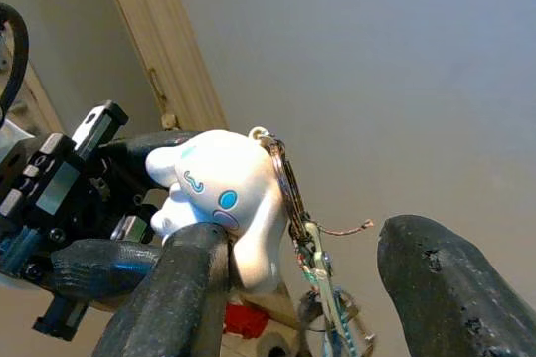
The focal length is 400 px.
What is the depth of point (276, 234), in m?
0.115
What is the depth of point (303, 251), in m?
0.115
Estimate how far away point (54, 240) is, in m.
0.146
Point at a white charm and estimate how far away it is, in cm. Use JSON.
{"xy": [219, 175], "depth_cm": 11.0}
